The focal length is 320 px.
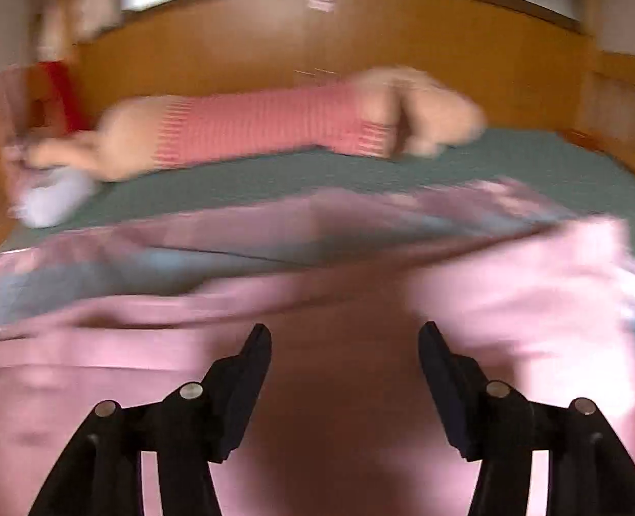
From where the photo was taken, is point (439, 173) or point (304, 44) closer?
point (439, 173)

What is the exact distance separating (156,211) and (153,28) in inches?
25.84

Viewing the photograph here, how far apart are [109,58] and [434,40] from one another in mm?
1056

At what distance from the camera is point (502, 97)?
0.865m

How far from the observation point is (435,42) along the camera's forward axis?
767 mm

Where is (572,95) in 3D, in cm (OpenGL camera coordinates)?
(99.8, 65.2, -82.3)

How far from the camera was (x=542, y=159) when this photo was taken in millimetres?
651

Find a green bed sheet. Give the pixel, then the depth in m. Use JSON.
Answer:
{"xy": [300, 177], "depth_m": 0.603}

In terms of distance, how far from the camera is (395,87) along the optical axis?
25.53 inches

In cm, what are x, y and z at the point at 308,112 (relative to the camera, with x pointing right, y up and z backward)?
(-2.6, 33.8, -68.4)

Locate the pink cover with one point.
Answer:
(351,428)

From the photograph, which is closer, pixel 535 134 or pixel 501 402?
pixel 501 402

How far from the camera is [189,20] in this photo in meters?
0.690

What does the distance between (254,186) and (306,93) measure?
308 mm

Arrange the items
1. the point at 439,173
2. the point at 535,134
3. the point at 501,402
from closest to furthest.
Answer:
the point at 501,402 < the point at 439,173 < the point at 535,134

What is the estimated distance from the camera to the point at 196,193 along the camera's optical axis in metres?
0.593

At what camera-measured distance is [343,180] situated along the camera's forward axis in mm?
576

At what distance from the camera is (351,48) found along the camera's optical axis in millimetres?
788

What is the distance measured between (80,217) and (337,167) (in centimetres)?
60.6
